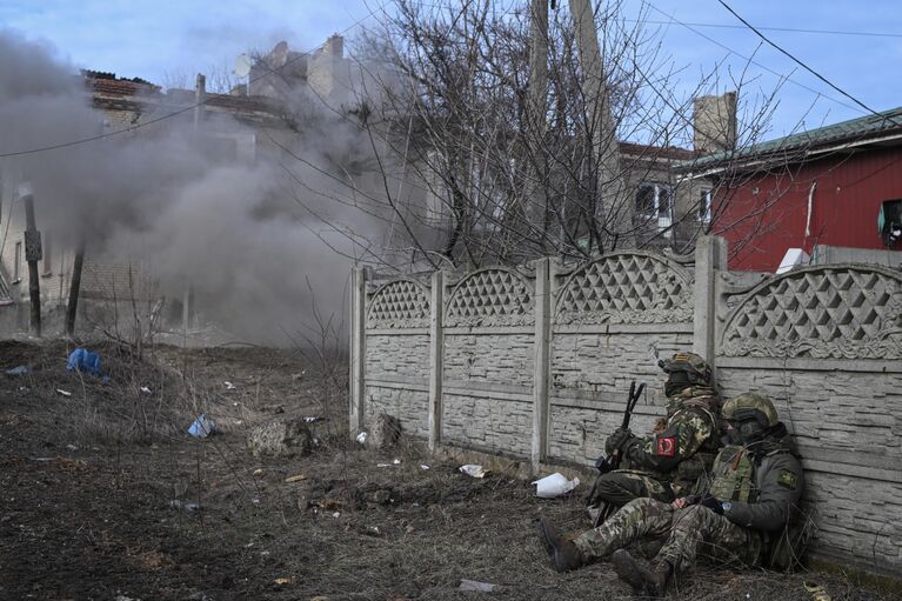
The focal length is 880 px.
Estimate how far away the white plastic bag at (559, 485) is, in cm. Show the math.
Edges: (535, 492), (580, 480)
True span ≈ 37.8 cm
Apparent span = √((580 − 535)² + (492 − 480)²) = 47 px
Distance from the camera = focal length × true span ÷ apparent span = 880 × 37.8 ÷ 47 = 707.7 cm
